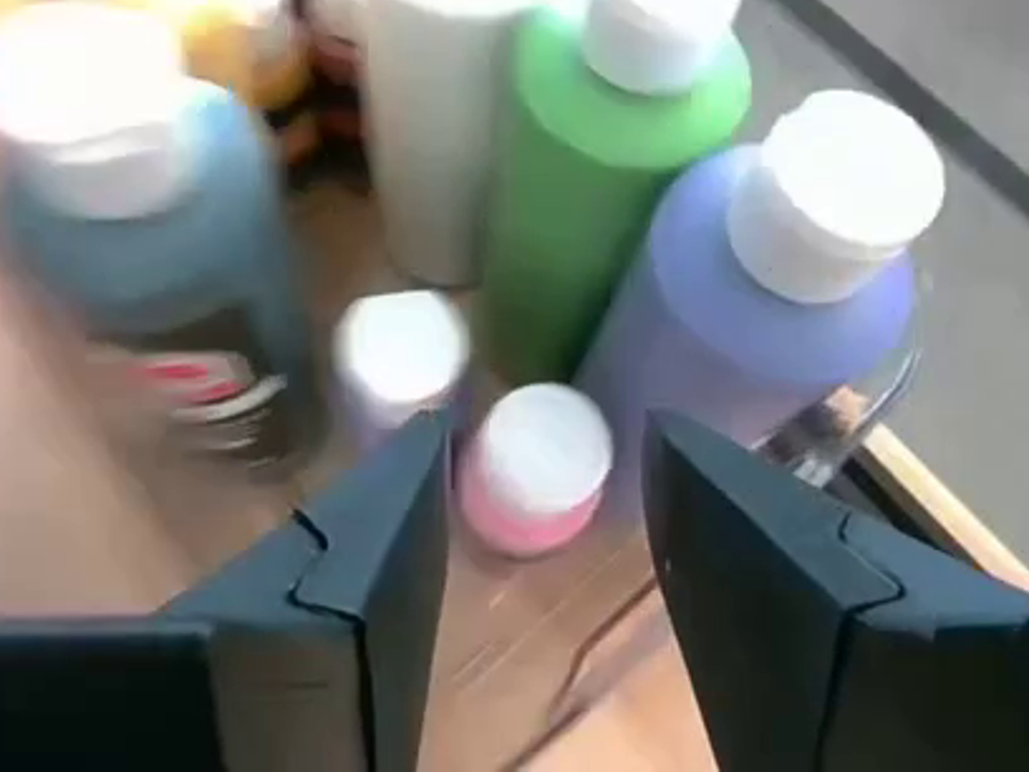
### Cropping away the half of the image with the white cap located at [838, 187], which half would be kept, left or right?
Left

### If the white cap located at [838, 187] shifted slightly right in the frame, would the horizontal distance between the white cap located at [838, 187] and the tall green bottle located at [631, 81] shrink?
No

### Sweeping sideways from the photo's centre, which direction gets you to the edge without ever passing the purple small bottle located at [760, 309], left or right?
Left

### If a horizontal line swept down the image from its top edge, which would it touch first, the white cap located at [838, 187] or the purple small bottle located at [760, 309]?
The white cap

